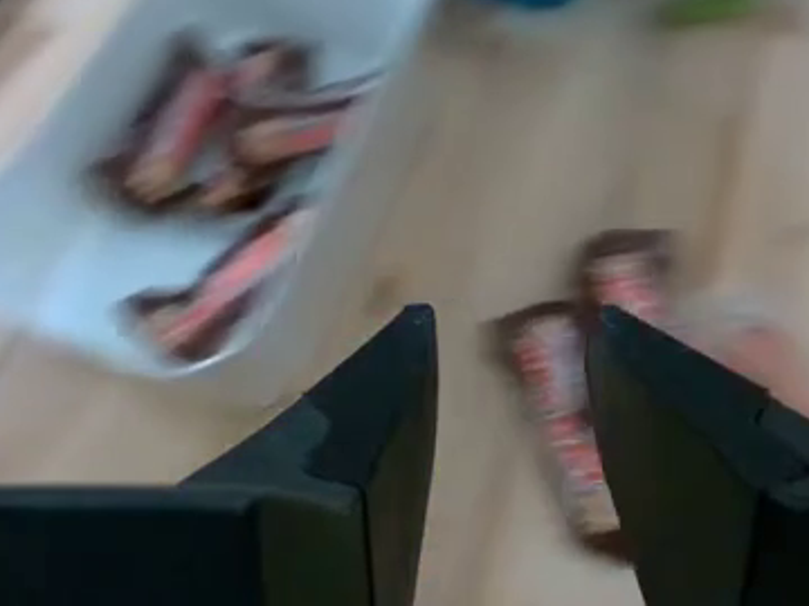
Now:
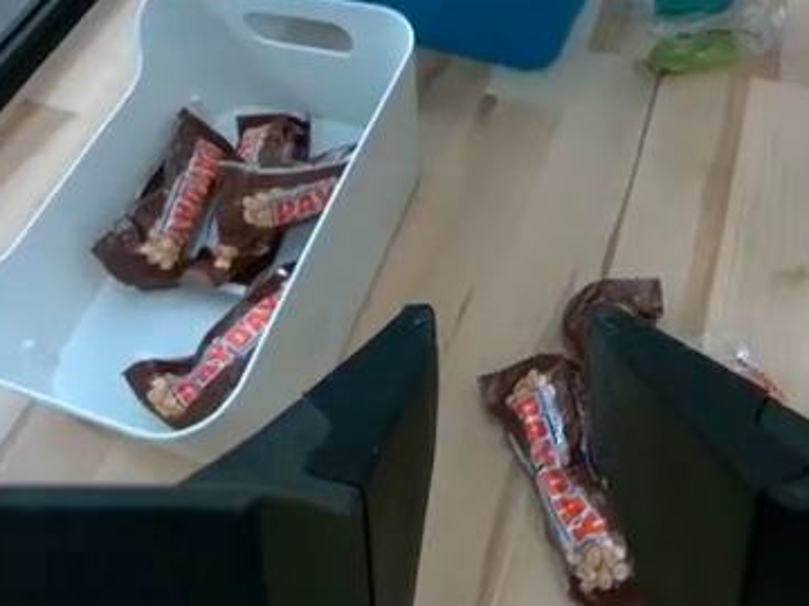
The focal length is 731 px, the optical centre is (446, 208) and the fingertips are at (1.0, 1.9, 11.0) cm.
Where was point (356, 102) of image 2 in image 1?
[366, 34]
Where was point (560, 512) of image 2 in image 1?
[564, 458]
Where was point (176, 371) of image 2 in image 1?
[175, 304]
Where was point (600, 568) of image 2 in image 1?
[601, 513]
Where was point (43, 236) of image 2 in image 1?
[33, 159]
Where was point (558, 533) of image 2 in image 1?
[561, 479]
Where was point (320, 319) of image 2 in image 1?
[329, 258]
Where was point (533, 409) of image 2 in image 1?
[538, 357]
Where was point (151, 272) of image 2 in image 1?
[146, 201]
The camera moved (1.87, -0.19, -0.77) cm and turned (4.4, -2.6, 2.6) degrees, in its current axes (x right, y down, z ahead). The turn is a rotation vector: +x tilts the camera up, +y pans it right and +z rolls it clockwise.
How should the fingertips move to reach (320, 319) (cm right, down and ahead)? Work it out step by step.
Match in image 1: (329, 258)
Lens distortion: small
With the camera's turn undone = (329, 258) rotated by (-4.4, 2.6, -2.6) degrees = (366, 319)
Disparity in x = 366 - 320 = 46 px
Pixels from centre = 366 - 446 = -80 px
Depth = (focal length × move right - pixels from centre × move ahead) / disparity = (731 × 1.87 - (-80) × (-0.77)) / 46 = (1366.97 - 61.6) / 46 = 1305.37 / 46 = 28.4 cm
Right of the camera = (x - centre x) × depth / focal length = (320 - 446) × 28.4 / 731 = -4.9 cm
Down from the camera = (y - centre y) × depth / focal length = (319 - 208) × 28.4 / 731 = 4.3 cm
From the fingertips = (right, down, depth) - fingertips = (-4.9, 4.3, 28.4) - (1.0, 1.9, 11.0) = (-5.9, 2.4, 17.4) cm
If I closed now, would that point be between the fingertips? no
